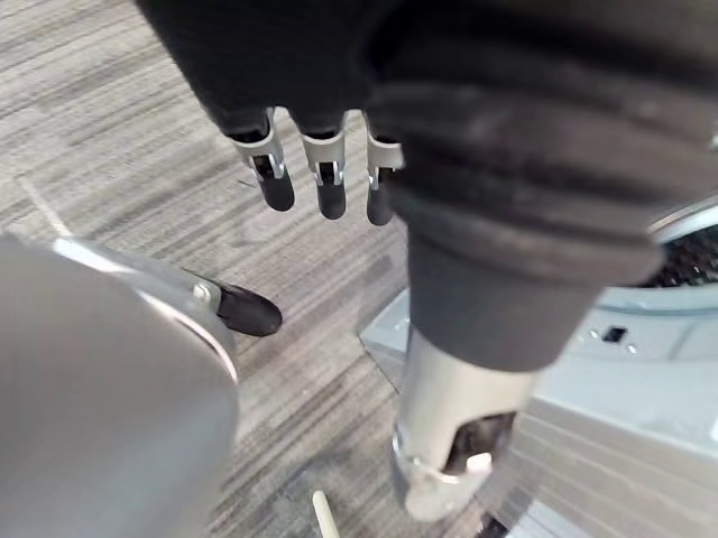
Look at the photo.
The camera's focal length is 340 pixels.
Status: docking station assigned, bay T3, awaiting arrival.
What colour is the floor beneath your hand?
The floor is grey with streaks of lighter and darker shades.
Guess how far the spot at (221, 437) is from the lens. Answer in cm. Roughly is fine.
The spot at (221, 437) appears at a camera distance of 15 centimeters.
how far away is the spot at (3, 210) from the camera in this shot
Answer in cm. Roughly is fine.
In this image, the depth of the spot at (3, 210) is roughly 45 centimeters.
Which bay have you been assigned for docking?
You have been assigned bay T3.
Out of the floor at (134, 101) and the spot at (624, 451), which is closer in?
The nearer to the camera, of the floor at (134, 101) and the spot at (624, 451), is the spot at (624, 451).
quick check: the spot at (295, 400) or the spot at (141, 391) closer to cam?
In the depth comparison of the spot at (295, 400) and the spot at (141, 391), the closer one is the spot at (141, 391).
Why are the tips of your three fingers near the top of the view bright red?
They aren't red; the tips of those fingers are black.
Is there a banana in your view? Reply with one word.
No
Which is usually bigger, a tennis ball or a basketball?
A basketball is usually much bigger than a tennis ball.
